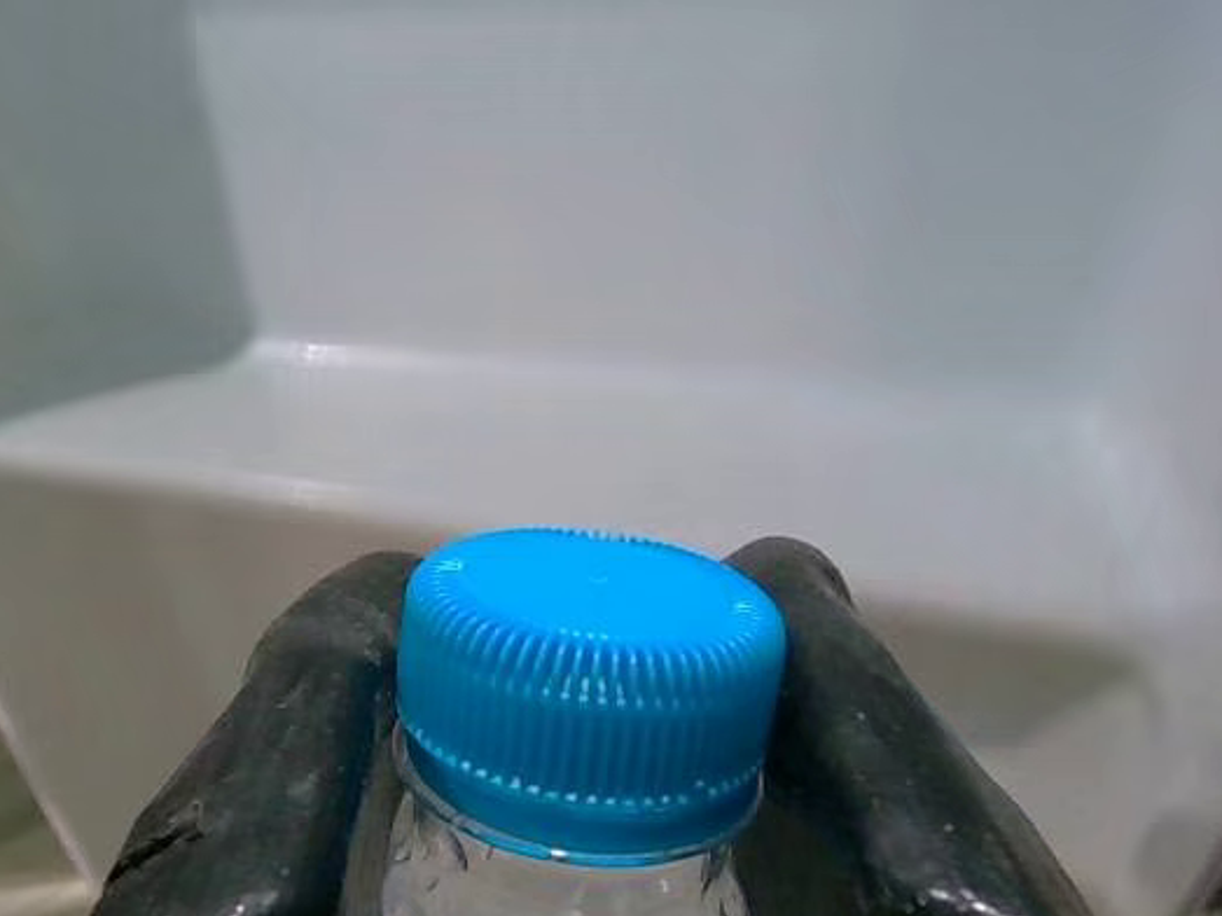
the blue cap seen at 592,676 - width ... 2.8 centimeters
